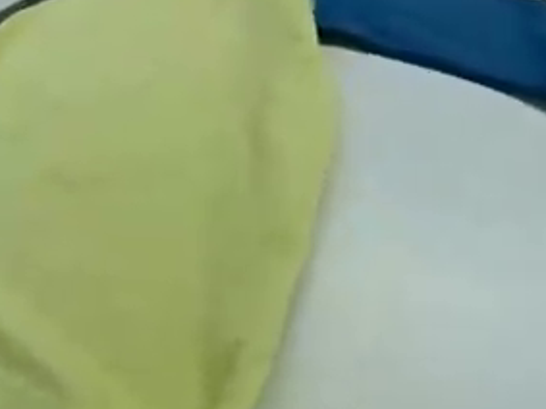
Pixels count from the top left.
[INFO] distant one of point (58, 247), point (363, 342): point (58, 247)
[INFO] estimated depth of point (311, 24) (mm): 209
[INFO] depth of point (406, 107) (mm): 183
[INFO] straight-line distance point (311, 24) to point (431, 238) (mm): 132
[INFO] point (425, 247) or point (350, 406) farther away: point (425, 247)
[INFO] point (363, 342)–point (406, 107) distance (mm): 112
